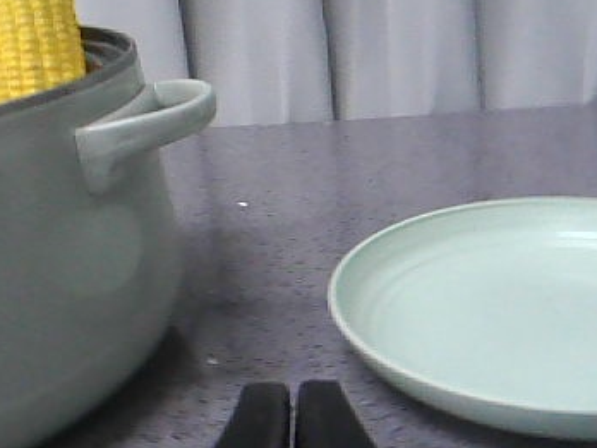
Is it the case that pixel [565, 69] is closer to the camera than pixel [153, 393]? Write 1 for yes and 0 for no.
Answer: 0
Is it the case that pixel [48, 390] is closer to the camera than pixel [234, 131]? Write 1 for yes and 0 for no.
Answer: 1
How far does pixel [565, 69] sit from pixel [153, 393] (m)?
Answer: 0.522
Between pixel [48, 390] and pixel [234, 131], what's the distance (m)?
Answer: 0.480
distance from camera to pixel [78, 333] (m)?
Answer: 0.307
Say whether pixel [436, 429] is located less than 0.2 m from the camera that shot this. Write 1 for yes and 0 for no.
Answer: 0
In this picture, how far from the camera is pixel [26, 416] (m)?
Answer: 0.297
